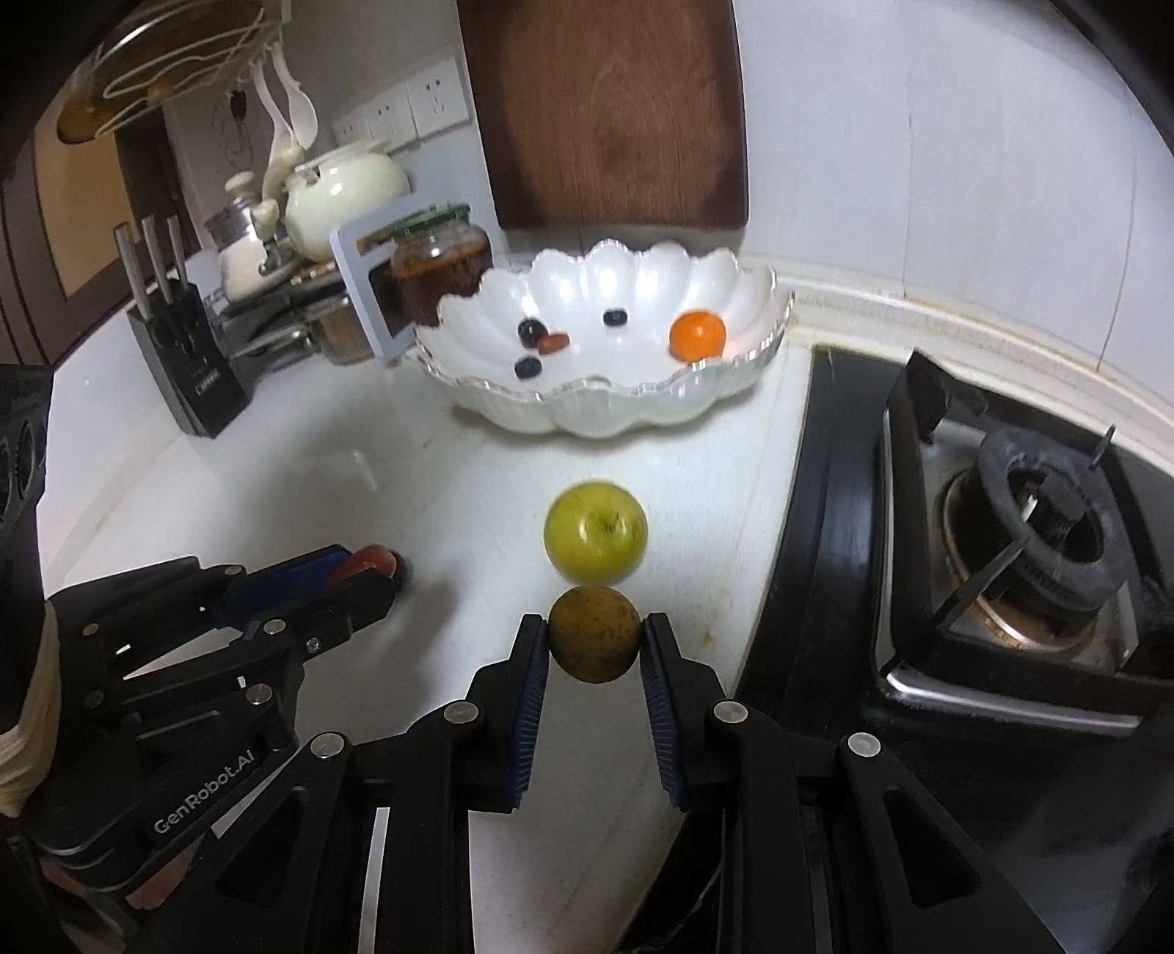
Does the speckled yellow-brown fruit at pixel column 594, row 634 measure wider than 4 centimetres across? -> nope
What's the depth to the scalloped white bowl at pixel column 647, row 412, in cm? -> 24.4
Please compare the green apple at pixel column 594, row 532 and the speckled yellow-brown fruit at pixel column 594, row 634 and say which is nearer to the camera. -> speckled yellow-brown fruit
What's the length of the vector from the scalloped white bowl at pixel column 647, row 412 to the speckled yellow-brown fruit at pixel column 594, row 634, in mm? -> 160
